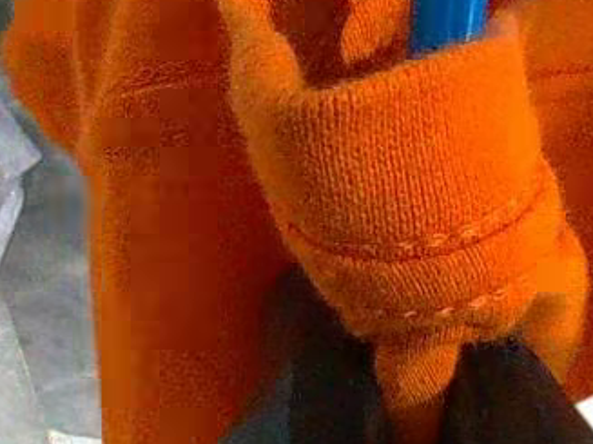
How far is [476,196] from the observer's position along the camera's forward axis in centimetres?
6.0

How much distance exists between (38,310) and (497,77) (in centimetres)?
84.2

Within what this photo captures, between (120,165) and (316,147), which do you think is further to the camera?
(120,165)

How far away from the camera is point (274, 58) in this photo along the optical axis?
0.063m

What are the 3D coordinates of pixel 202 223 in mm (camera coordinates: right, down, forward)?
(-12, 0, 98)

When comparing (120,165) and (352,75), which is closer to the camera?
(352,75)

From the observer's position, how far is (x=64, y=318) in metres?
0.835

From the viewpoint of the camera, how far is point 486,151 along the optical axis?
0.060 metres

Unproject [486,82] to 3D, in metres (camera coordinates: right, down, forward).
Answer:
(0.015, -0.011, 0.059)

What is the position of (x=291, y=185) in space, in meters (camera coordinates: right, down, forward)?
(0.000, -0.003, 0.061)

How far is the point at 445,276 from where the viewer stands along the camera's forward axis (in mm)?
61

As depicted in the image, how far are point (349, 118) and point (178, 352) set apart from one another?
55 mm

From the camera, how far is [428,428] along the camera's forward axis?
0.067m

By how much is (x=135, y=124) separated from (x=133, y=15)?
15 millimetres

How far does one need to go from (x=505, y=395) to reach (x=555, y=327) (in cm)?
1.7

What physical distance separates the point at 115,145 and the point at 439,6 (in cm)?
5.7

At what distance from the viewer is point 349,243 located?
0.200ft

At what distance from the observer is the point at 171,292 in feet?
0.329

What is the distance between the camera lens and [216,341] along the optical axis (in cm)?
9.8

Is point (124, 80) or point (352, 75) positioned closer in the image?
point (352, 75)
